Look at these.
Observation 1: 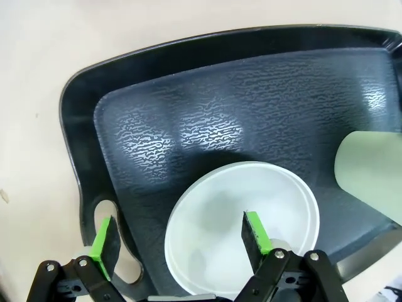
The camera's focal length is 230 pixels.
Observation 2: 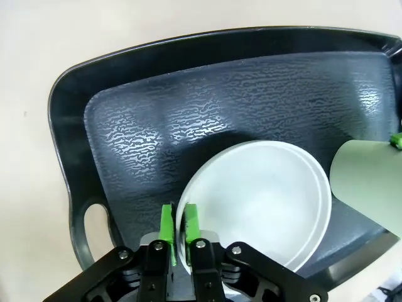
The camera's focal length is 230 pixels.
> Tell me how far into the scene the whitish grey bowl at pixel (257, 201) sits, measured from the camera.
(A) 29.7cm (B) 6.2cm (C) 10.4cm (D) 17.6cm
D
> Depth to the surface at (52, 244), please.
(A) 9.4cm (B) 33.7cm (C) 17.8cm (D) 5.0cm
C
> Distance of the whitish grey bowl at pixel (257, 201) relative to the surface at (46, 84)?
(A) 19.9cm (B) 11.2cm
A
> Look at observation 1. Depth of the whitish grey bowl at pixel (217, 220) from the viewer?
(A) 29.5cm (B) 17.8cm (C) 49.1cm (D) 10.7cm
B
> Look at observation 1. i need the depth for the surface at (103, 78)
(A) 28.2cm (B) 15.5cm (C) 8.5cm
B
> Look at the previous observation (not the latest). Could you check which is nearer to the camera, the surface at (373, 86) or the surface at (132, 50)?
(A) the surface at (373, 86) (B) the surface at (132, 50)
B
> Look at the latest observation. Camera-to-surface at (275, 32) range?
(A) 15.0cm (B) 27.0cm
A
